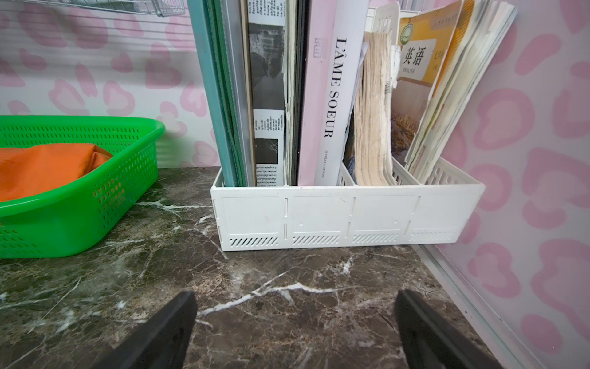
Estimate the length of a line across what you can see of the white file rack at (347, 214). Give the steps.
Real size ≈ 32.5 cm
Edge pixels: (214, 211), (479, 199)
Size in the image = √((479 − 214)² + (211 − 199)²) = 265 px
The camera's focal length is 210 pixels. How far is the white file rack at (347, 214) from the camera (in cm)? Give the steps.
Depth = focal length × real size / size in the image = 210 × 32.5 / 265 = 25.8 cm
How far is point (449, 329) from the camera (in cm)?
7.0
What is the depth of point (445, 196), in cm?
25.1
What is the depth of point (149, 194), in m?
0.37
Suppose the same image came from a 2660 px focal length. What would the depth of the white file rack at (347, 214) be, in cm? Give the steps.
Depth = focal length × real size / size in the image = 2660 × 32.5 / 265 = 326.2 cm
